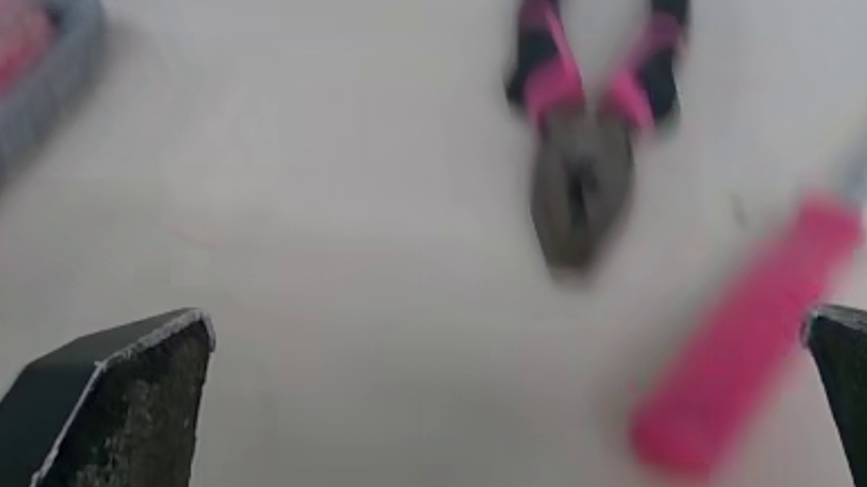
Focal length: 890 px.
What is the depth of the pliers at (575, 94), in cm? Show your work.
Real size ≈ 5.1 cm
Endpoints: (505, 85), (677, 108)
Apparent size = √((677 − 505)² + (108 − 85)²) = 174 px
Distance = focal length × real size / apparent size = 890 × 5.1 / 174 = 26.1 cm
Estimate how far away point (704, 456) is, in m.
0.180
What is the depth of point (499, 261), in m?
0.225
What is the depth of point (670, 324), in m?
0.211
